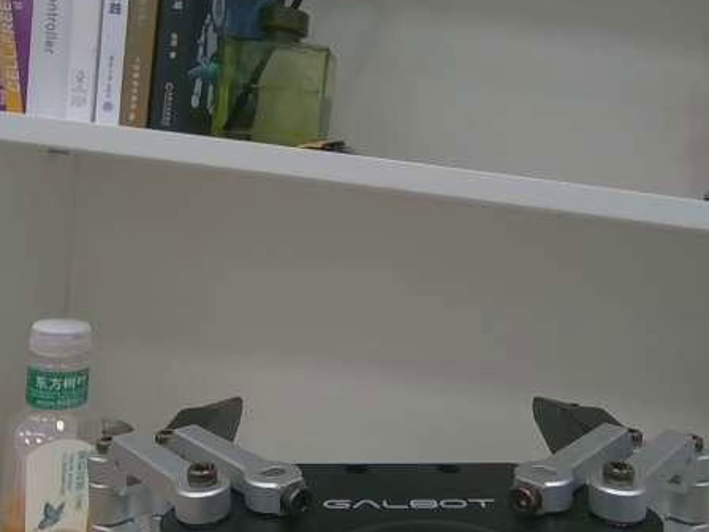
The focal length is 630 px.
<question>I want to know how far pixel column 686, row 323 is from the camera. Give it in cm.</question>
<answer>64.4 centimeters</answer>
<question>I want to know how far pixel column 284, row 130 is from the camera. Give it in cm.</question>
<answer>50.6 centimeters</answer>
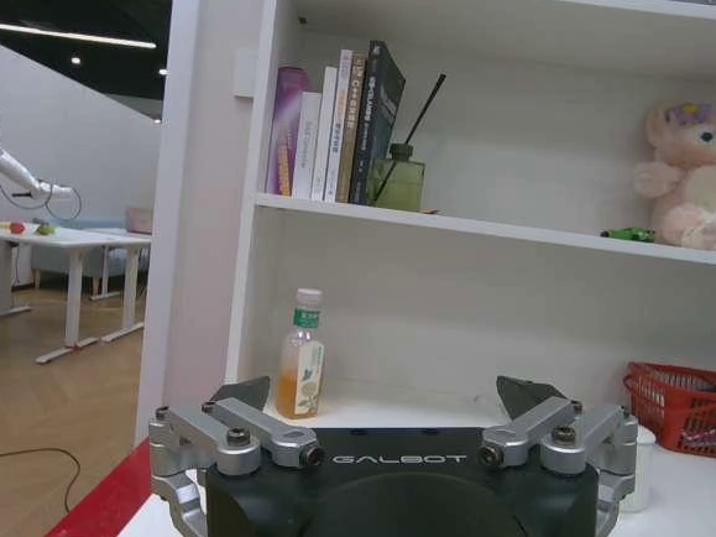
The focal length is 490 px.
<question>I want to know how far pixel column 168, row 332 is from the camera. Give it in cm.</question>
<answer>101.9 centimeters</answer>
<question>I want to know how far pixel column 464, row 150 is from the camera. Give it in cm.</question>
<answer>95.7 centimeters</answer>
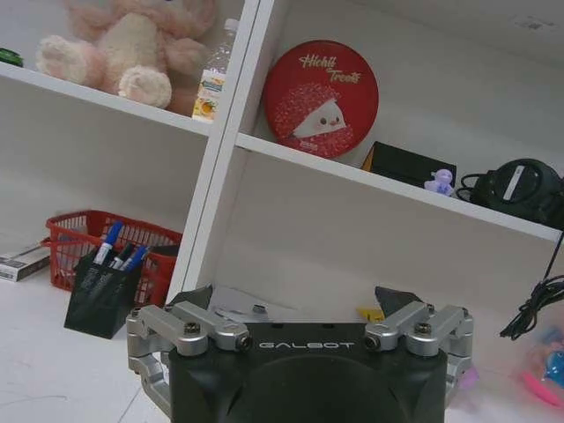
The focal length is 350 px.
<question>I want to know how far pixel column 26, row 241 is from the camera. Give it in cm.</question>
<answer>75.7 centimeters</answer>
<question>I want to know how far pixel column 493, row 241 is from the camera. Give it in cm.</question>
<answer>76.2 centimeters</answer>
